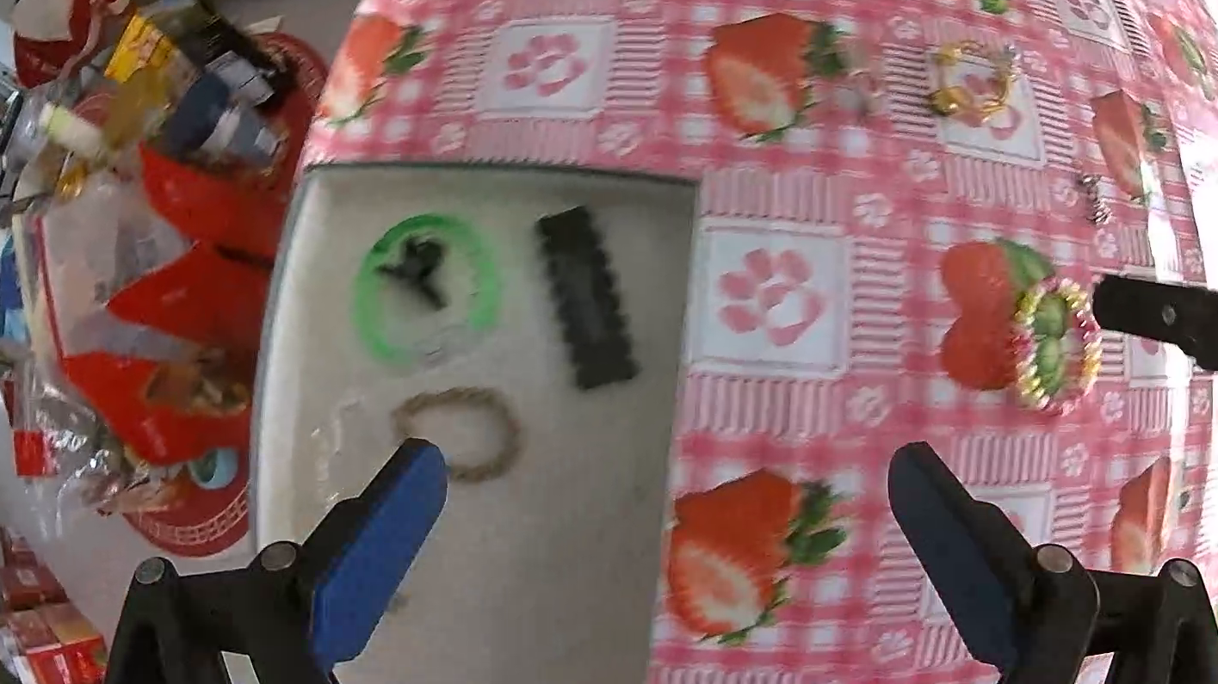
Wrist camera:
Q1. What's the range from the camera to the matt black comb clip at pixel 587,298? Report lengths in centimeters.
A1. 23.4

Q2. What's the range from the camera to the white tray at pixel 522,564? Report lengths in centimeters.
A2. 21.5

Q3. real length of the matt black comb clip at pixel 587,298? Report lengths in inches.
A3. 3.2

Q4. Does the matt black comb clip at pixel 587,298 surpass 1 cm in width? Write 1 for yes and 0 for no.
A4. 1

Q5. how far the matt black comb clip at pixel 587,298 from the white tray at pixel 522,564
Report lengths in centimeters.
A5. 12.8

